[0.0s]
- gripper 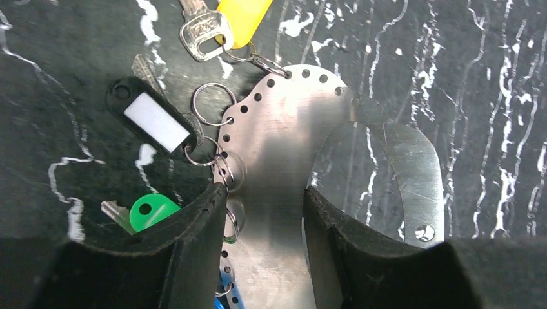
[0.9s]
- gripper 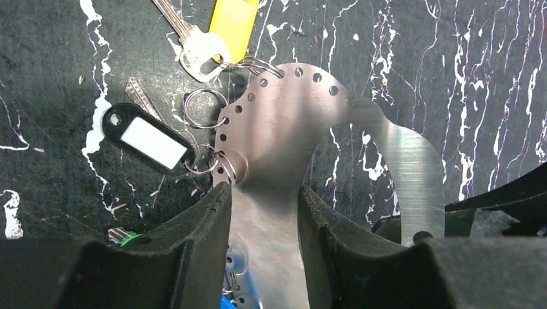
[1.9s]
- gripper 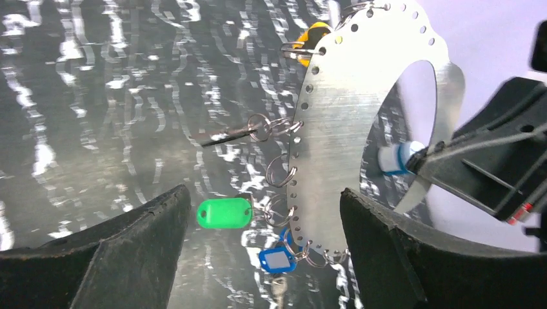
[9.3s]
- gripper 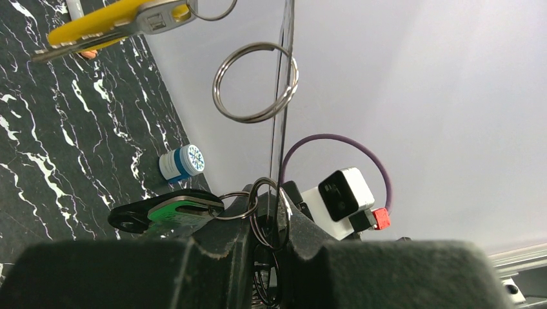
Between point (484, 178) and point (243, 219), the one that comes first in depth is point (243, 219).
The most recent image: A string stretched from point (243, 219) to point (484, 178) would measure 812mm.
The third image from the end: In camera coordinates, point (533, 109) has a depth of 325mm.
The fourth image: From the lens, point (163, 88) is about 686mm away.
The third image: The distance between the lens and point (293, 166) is 163mm.
